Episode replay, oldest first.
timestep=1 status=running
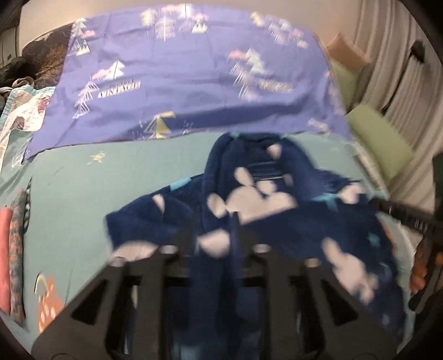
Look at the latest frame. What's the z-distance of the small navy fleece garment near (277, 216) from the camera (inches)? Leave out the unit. 6.6
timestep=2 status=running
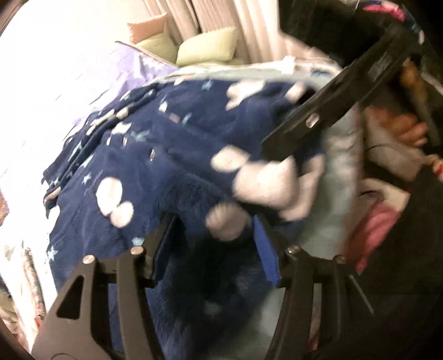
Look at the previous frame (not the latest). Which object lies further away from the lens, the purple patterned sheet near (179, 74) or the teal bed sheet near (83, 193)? purple patterned sheet
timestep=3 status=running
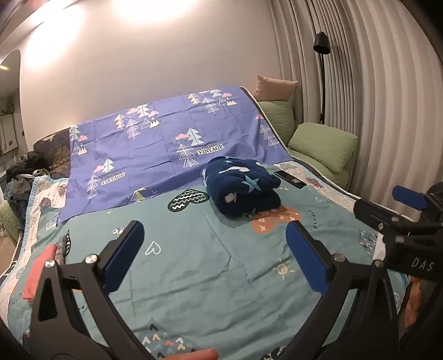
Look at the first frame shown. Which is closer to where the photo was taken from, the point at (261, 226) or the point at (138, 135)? point at (261, 226)
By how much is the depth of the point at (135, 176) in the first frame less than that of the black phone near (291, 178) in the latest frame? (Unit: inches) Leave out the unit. 18.6
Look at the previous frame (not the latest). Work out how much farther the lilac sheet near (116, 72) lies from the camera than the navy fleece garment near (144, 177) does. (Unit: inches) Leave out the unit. 28.4
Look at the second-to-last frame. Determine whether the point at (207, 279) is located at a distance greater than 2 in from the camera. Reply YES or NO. YES.
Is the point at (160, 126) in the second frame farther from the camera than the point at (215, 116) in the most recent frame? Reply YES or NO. NO.
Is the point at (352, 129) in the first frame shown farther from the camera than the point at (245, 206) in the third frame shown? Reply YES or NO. YES.
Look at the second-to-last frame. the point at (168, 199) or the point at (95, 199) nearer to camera point at (168, 199)
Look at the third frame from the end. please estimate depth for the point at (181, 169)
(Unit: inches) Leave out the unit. 10.2
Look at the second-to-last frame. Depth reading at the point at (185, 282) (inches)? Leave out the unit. 3.6
